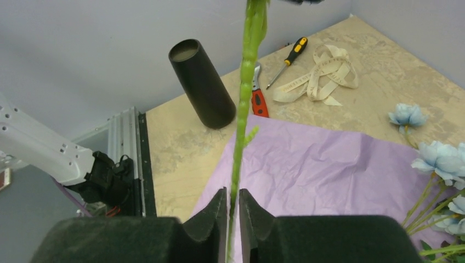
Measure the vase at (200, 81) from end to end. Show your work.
Actual span ≈ 22.1 cm
Edges: (179, 42), (224, 126)
Span in the image = √((224 - 179)² + (126 - 42)²) = 95 px
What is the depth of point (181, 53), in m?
0.478
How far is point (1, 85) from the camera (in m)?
0.583
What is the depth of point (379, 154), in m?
0.457
